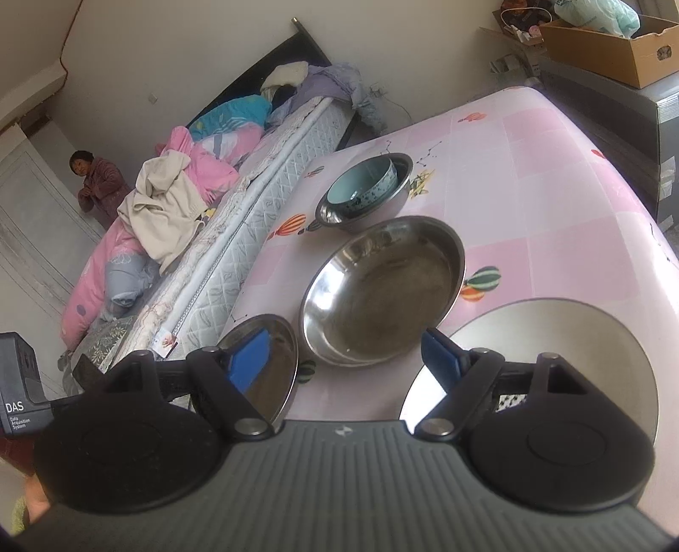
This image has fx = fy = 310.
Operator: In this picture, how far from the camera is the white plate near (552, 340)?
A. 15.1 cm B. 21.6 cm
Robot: B.
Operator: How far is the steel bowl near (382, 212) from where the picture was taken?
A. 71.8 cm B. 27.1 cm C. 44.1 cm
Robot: C.
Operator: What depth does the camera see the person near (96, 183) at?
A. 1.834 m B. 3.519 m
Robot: A.
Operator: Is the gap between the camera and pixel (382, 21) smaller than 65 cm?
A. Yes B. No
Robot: B.
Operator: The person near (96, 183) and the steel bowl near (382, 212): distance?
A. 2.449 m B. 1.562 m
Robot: A.
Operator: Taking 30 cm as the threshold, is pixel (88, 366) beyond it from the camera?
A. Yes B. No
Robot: A.
